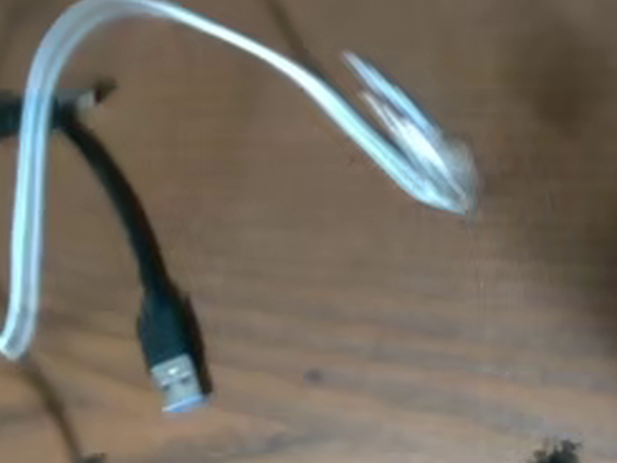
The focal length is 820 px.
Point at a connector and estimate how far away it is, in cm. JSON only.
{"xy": [170, 335], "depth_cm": 24.0}
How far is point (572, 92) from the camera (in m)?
0.205
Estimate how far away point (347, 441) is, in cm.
21.3
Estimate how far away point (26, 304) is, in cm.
27.2
